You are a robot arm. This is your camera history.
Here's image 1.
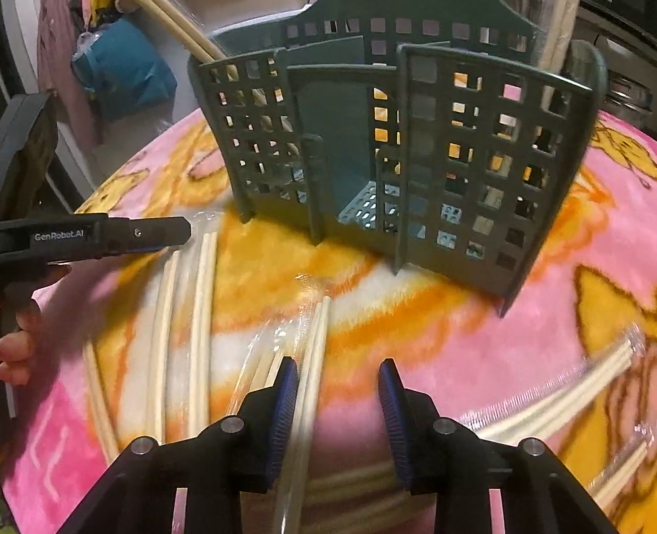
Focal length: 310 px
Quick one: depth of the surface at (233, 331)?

146 millimeters

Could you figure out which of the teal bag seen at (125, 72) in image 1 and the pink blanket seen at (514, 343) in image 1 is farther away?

The teal bag

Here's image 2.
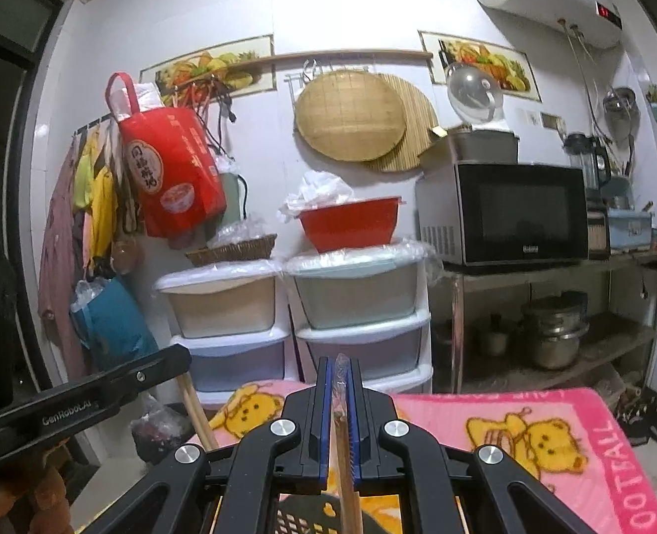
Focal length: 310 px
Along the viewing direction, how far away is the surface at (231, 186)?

975 millimeters

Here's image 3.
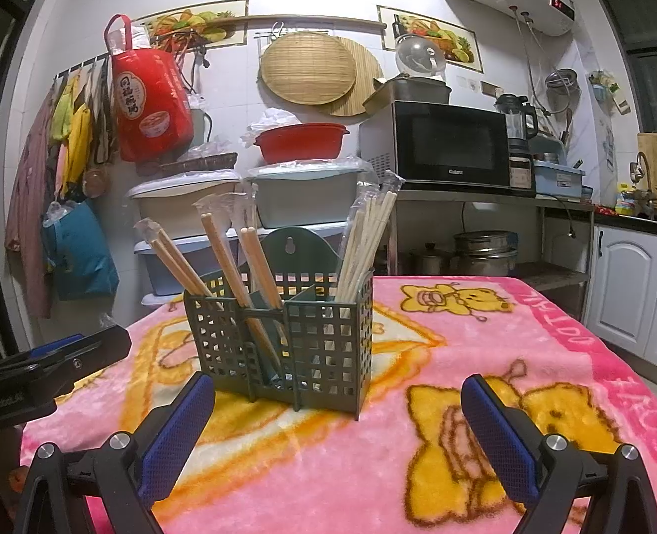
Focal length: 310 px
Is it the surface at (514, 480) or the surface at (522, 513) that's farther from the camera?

The surface at (522, 513)

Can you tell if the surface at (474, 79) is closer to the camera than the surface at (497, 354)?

Nope

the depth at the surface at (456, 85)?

1238 millimeters

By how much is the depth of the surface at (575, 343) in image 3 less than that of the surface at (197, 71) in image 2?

654 millimeters

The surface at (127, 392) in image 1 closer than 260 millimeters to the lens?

Yep

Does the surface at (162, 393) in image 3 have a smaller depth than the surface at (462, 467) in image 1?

Nope

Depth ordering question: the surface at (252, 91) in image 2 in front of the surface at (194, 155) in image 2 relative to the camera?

Nope

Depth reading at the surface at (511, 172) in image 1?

88 millimeters

